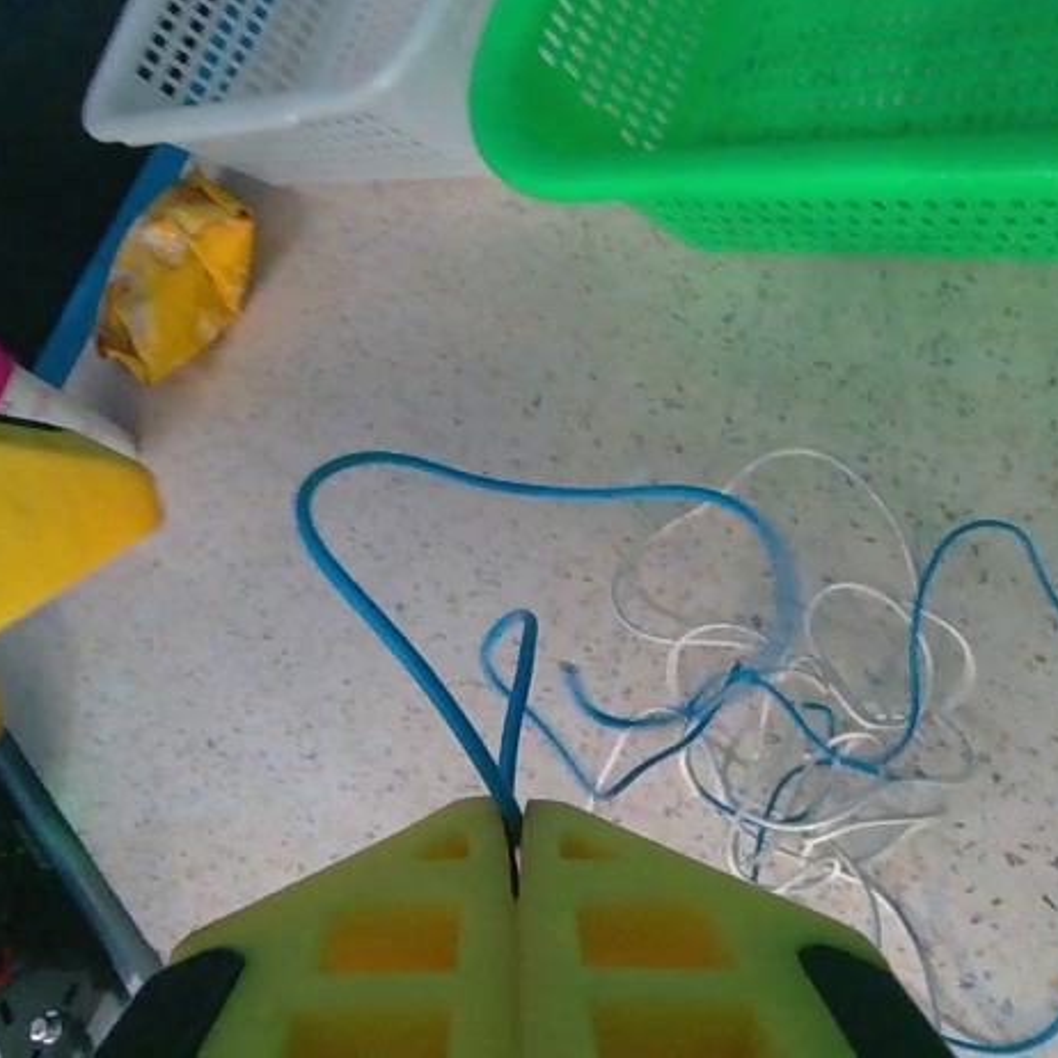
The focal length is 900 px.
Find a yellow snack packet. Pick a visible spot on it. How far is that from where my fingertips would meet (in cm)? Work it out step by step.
Where the fingertips would meet: pixel (518, 850), depth ≈ 9.3 cm
Yellow snack packet: pixel (184, 262), depth ≈ 49.6 cm
Forward = object depth - fingertip depth = 49.6 - 9.3 = 40.3 cm
Right of the fingertips ≈ -17.9 cm
Down from the fingertips ≈ -17.7 cm
Total distance = √(forward² + right² + down²) = √(40.3² + (-17.9)² + (-17.7)²) = 47.5 cm
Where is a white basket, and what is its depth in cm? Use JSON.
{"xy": [264, 72], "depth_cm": 53.3}
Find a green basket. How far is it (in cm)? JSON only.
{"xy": [1022, 108], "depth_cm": 29.5}
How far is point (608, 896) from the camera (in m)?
0.071
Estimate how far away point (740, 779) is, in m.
0.281
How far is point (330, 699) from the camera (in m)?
0.388
